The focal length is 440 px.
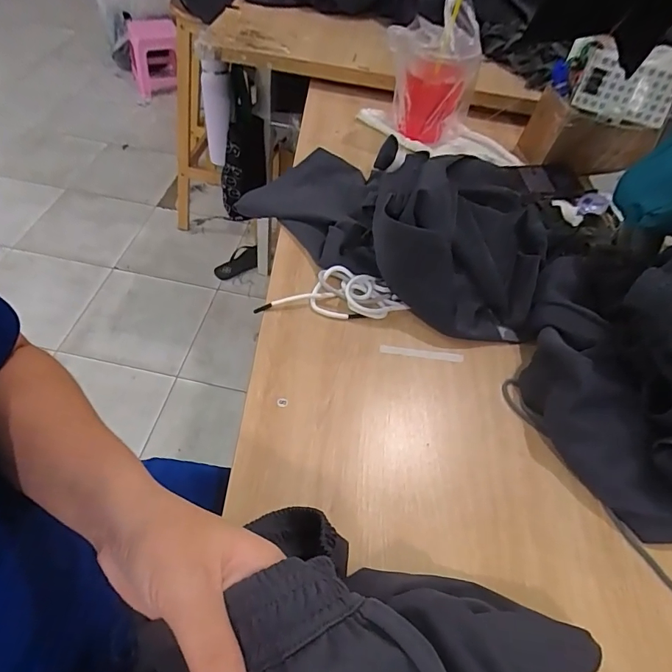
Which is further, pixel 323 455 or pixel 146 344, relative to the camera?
pixel 146 344

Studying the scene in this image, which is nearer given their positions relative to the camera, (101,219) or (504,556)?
(504,556)

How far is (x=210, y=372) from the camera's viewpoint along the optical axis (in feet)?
4.382

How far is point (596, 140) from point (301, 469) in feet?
2.363

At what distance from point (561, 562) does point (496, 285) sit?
1.025 ft

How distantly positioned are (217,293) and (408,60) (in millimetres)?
1042

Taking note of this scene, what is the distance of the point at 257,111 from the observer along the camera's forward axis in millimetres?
1241

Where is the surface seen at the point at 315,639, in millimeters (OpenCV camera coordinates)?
(-9, 129, 171)

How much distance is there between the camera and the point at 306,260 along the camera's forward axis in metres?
0.604

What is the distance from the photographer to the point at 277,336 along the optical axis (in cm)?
52.4

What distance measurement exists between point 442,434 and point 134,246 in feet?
5.456

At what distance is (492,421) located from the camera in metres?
0.479

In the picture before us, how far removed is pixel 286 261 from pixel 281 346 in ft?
0.487

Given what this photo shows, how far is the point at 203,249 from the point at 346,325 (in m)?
1.374

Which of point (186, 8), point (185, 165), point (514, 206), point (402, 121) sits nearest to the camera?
point (514, 206)

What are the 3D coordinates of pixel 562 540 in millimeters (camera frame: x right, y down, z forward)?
(207, 190, 401)

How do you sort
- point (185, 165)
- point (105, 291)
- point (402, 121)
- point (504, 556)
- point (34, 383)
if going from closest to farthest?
point (34, 383) → point (504, 556) → point (402, 121) → point (105, 291) → point (185, 165)

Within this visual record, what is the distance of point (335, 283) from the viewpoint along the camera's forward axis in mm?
580

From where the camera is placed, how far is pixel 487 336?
551 millimetres

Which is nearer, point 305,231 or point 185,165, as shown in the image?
point 305,231

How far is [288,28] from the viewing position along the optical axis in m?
0.944

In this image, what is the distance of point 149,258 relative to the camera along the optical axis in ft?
5.598

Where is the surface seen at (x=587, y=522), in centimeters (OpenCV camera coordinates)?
(23.6, 17.8, 41.7)
